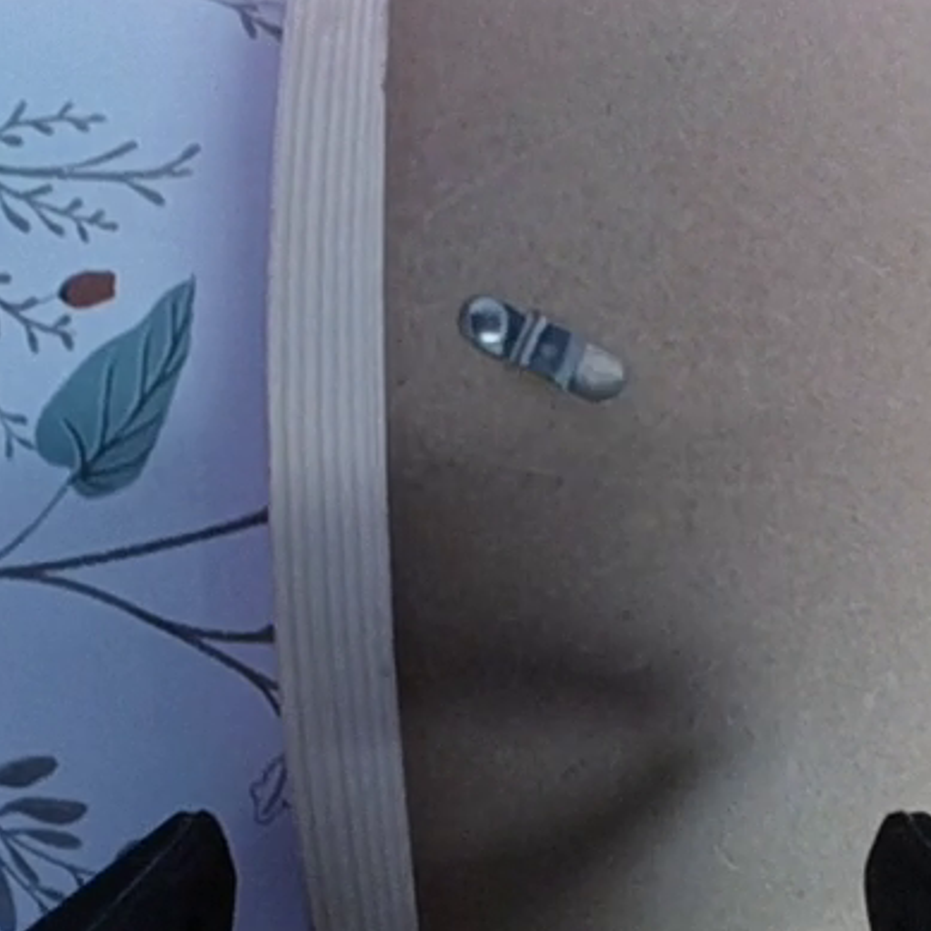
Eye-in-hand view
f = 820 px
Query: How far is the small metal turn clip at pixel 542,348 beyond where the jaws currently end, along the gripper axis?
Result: 54mm
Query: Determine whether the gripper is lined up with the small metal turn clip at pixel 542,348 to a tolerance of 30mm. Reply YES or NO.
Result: NO
